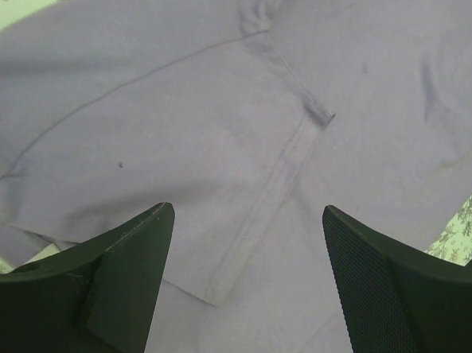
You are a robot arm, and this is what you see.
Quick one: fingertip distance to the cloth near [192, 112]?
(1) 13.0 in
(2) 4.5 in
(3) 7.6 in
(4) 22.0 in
2
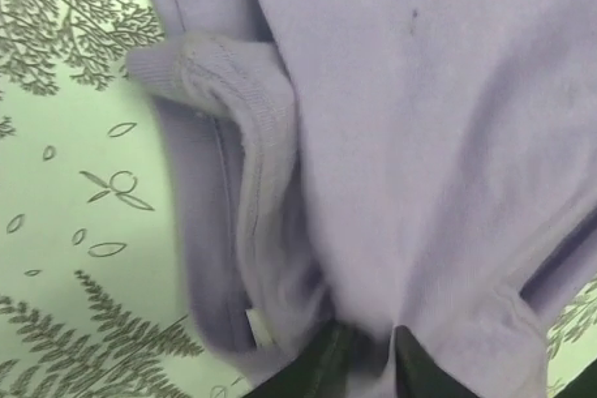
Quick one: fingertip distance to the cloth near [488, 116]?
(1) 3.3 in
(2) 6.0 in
1
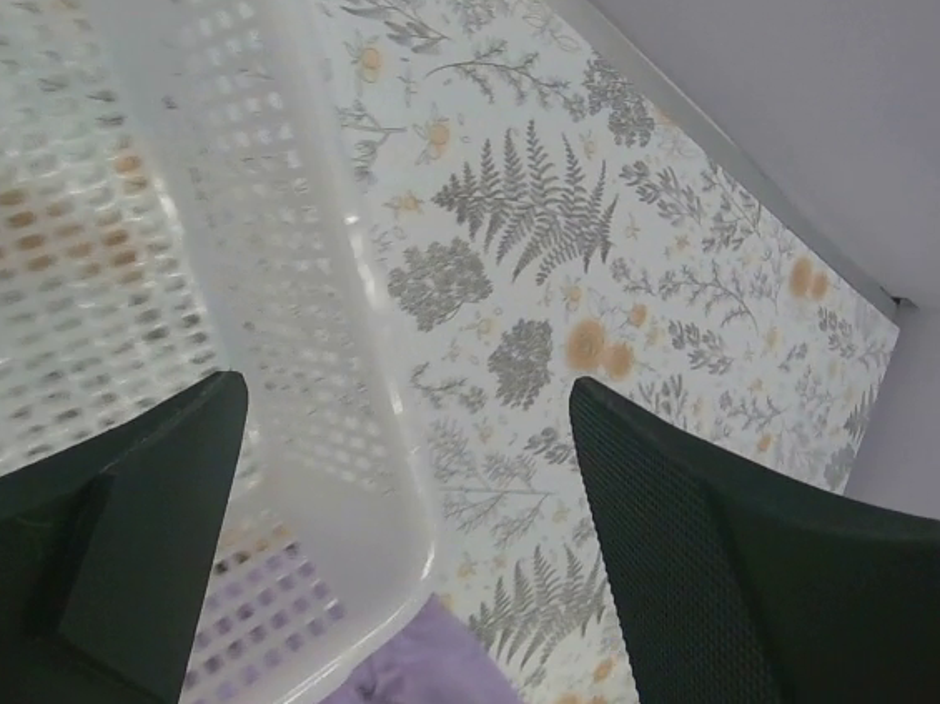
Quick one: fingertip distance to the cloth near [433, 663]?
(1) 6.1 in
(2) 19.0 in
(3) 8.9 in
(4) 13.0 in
4
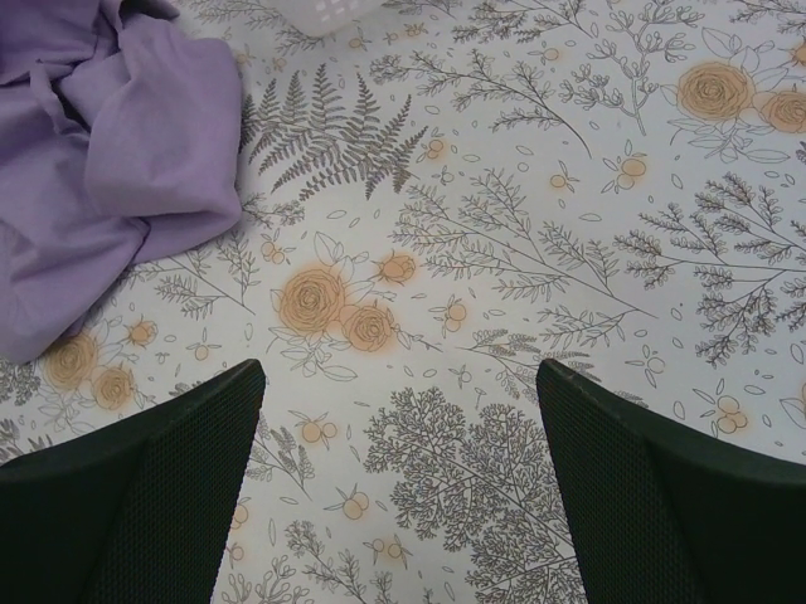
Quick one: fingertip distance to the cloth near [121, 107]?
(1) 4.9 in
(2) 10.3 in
2
